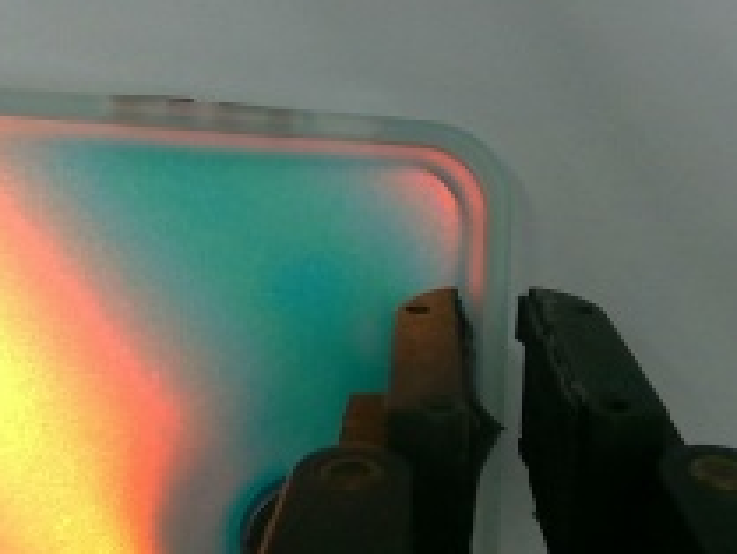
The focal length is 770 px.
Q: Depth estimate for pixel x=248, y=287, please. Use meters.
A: Pixel x=248, y=287 sits about 0.112 meters away.
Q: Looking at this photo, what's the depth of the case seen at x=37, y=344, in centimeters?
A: It's 10.8 centimeters away.
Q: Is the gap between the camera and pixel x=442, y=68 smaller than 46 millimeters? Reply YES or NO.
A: NO
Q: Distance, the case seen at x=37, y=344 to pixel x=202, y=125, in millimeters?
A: Approximately 38 millimeters.
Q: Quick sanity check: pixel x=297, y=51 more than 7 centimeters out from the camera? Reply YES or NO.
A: YES
